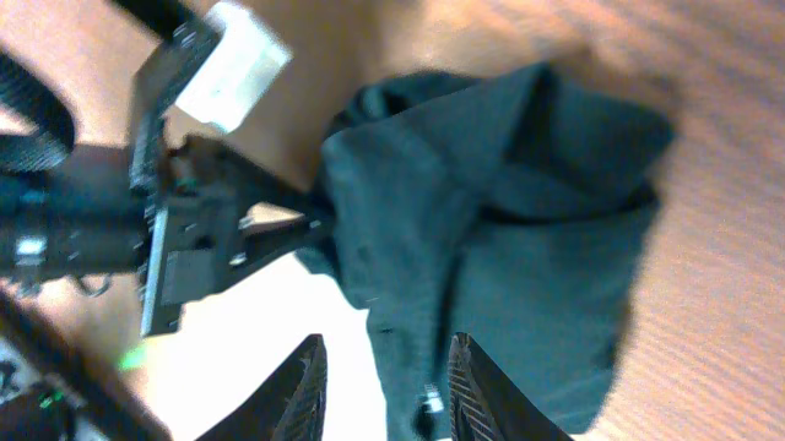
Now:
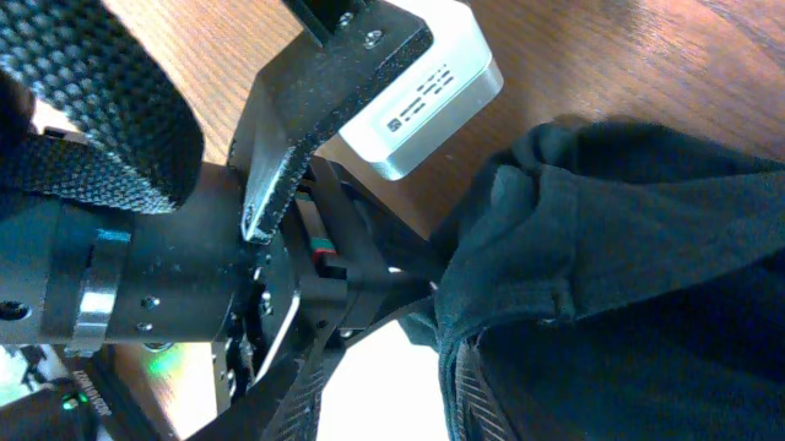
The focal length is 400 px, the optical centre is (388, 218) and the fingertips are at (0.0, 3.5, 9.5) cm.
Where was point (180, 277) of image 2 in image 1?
[91, 219]
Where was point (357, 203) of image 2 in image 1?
[226, 161]
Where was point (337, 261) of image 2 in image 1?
[193, 188]
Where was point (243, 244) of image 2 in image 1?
[134, 193]
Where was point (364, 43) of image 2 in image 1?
[181, 46]
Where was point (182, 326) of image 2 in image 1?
[101, 256]
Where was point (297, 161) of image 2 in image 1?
[152, 125]
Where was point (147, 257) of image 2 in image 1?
[62, 206]
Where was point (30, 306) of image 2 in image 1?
out of view
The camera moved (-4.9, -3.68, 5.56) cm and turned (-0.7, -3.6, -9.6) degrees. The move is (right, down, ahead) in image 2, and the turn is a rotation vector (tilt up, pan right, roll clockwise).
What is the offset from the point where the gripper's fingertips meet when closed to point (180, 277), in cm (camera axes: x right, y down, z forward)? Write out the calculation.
In image 1: (91, 219)
Lens distortion: small
Corrected for the turn = (91, 219) rotated by (0.7, 3.6, 9.6) degrees = (132, 169)
Shift in y = 169 - 277 = -108 px
Pixels from centre = 169 - 218 = -49 px
Depth = (focal length × move down - pixels from centre × move ahead) / shift = (400 × (-3.68) - (-49) × 5.56) / (-108) = (-1472 - (-272.44)) / (-108) = -1199.56 / (-108) = 11.1 cm
Right of the camera = (x - centre x) × depth / focal length = (180 - 388) × 11.1 / 400 = -5.8 cm
Down from the camera = (y - centre y) × depth / focal length = (277 - 218) × 11.1 / 400 = 1.6 cm
Offset = (right, down, depth) - fingertips = (-5.8, 1.6, 11.1) - (0.0, 3.5, 9.5) = (-5.8, -1.9, 1.6) cm
Would the fingertips close on that exact spot? no
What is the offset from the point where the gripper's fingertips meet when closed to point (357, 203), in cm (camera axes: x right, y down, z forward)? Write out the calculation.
In image 1: (226, 161)
Lens distortion: small
Corrected for the turn = (226, 161) rotated by (0.7, 3.6, 9.6) degrees = (266, 134)
Shift in x = 266 - 357 = -91 px
Pixels from centre = 266 - 388 = -122 px
Depth = (focal length × move right - pixels from centre × move ahead) / shift = (400 × (-4.9) - (-122) × 5.56) / (-91) = (-1960 - (-678.32)) / (-91) = -1281.68 / (-91) = 14.1 cm
Right of the camera = (x - centre x) × depth / focal length = (357 - 388) × 14.1 / 400 = -1.1 cm
Down from the camera = (y - centre y) × depth / focal length = (203 - 218) × 14.1 / 400 = -0.5 cm
Offset = (right, down, depth) - fingertips = (-1.1, -0.5, 14.1) - (0.0, 3.5, 9.5) = (-1.1, -4.0, 4.6) cm
Would the fingertips close on that exact spot? no
